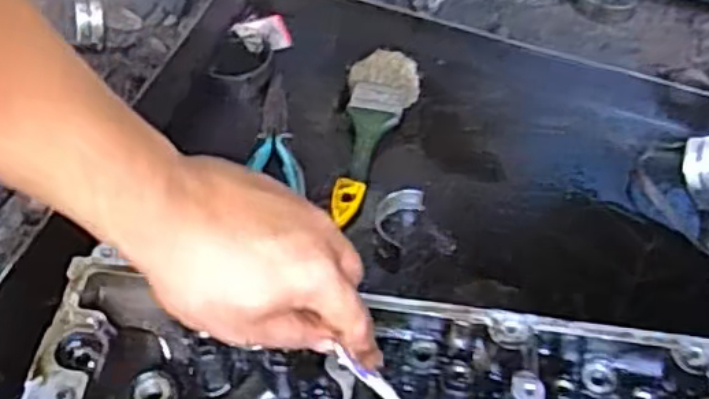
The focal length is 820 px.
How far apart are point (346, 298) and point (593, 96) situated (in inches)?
17.16

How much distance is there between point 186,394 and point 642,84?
480 millimetres

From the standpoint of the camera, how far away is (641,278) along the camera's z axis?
2.092 feet

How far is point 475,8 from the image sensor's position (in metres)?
0.855

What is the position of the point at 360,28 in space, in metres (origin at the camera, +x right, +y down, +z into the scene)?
(0.006, -0.166, 0.792)

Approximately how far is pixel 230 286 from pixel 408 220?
1.049 feet

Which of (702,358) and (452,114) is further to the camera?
(452,114)

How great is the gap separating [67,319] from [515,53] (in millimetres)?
467

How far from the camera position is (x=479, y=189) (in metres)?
0.700

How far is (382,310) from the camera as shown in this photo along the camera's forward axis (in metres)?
0.482

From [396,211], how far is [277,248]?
0.303 metres

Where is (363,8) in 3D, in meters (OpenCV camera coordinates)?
(0.009, -0.182, 0.783)

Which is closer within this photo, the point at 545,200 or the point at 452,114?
the point at 545,200

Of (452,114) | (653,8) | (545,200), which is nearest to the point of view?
(545,200)

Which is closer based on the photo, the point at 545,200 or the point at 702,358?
the point at 702,358

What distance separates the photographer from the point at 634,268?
0.644 meters

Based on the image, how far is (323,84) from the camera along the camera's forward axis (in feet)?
2.623

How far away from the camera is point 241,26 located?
0.809m

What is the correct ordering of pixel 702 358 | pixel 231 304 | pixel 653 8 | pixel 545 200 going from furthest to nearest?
1. pixel 653 8
2. pixel 545 200
3. pixel 702 358
4. pixel 231 304

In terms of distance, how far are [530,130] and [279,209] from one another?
1.356 ft

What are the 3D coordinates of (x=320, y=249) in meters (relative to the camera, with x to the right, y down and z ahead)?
(-0.016, 0.024, 0.393)

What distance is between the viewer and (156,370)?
0.502m

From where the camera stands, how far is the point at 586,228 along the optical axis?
67.1cm
